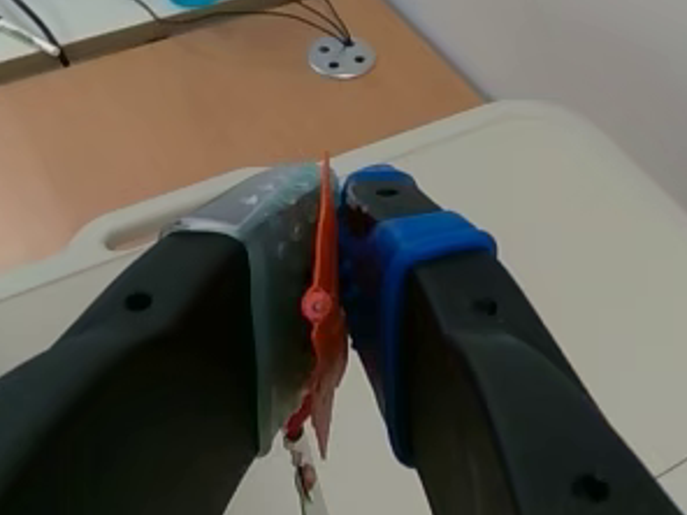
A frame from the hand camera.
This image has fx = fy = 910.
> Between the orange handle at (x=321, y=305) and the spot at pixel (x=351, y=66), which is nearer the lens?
The orange handle at (x=321, y=305)
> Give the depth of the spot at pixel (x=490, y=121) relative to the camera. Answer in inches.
About 24.1 inches
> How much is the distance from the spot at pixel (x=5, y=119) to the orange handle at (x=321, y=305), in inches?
About 35.0 inches
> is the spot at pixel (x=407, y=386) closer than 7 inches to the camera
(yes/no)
Yes
